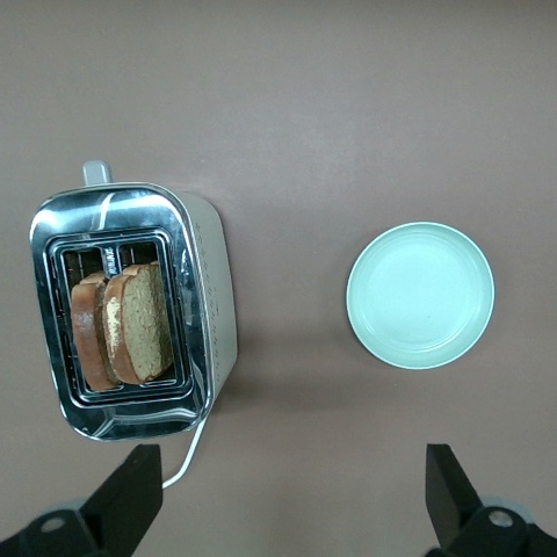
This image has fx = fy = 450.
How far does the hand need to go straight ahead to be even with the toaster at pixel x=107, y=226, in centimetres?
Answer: 25.5 cm
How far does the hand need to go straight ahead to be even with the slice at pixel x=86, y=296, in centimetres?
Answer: 22.6 cm
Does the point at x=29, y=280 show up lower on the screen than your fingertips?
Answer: no
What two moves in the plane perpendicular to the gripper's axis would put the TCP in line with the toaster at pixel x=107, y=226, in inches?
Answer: left by 7.4 in and up by 3.6 in
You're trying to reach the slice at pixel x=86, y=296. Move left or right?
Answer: left
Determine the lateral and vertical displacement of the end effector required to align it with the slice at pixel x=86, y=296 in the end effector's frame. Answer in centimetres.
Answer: left by 19.5 cm and up by 3.1 cm
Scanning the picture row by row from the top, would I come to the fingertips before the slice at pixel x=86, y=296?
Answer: no
